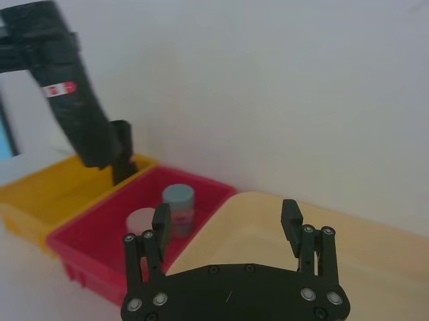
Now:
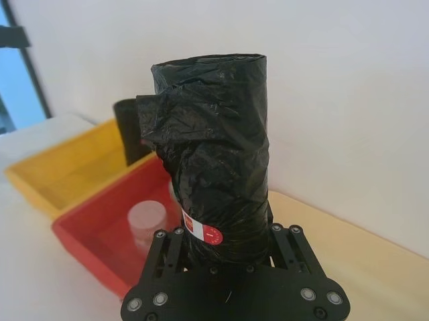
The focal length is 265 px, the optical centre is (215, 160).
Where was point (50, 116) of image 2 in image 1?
[17, 153]
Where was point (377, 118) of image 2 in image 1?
[340, 112]
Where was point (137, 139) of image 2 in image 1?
[126, 160]
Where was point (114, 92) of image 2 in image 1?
hidden
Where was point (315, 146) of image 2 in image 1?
[292, 145]
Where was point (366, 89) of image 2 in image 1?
[329, 90]
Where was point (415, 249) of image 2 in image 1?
[385, 222]
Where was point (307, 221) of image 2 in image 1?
hidden
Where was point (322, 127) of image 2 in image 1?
[297, 127]
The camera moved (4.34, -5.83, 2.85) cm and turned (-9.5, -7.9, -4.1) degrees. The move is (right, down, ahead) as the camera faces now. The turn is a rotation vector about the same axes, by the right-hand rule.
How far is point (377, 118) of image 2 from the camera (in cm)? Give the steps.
Same point in image 1: (340, 112)
Lens distortion: small
Without the rotation = (340, 112) rotated by (9.5, 7.9, 4.1) degrees = (401, 70)
Shift in y = 70 - 118 = -48 px
Pixels from centre = 70 - 160 = -90 px
Depth = (focal length * move down - pixels from centre * move ahead) / shift = (265 * (-5.83) - (-90) * 2.85) / (-48) = (-1544.95 - (-256.5)) / (-48) = -1288.45 / (-48) = 26.8 cm
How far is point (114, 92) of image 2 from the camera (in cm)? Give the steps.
Same point in image 1: hidden, so can't triangulate
Estimated depth: about 58.4 cm
